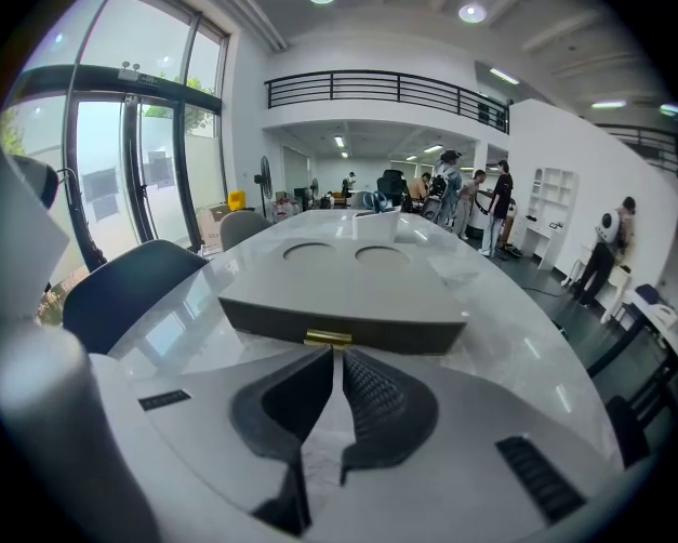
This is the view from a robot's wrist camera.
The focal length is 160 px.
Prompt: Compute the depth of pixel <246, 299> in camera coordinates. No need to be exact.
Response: 14 cm

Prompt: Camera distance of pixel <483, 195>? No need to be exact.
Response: 240 cm

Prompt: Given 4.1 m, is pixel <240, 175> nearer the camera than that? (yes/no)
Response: yes

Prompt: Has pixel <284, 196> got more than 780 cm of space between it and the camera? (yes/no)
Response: no

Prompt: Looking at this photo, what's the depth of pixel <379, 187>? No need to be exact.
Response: 253 cm

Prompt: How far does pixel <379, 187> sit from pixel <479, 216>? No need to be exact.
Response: 223 cm

